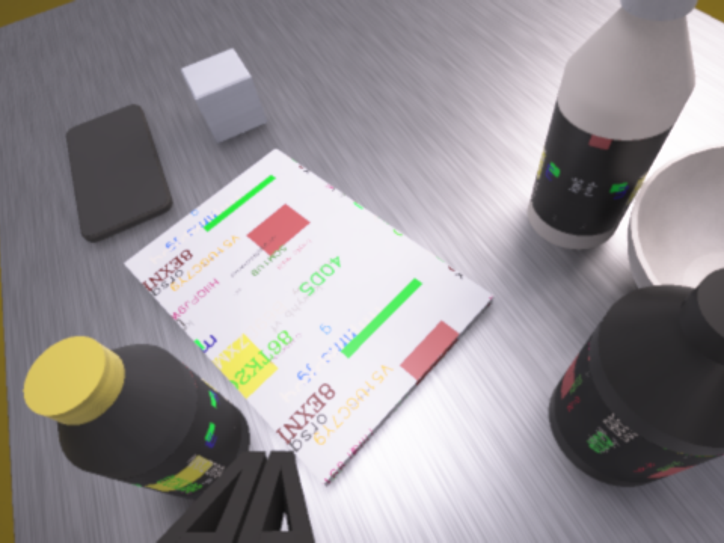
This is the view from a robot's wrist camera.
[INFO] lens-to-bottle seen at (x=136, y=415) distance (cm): 18.3
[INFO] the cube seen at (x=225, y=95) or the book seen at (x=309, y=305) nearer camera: book
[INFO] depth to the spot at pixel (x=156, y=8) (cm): 56.6
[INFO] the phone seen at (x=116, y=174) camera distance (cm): 40.0
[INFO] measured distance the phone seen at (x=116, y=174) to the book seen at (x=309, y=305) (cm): 22.7
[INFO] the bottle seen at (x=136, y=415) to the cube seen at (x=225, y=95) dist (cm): 28.7
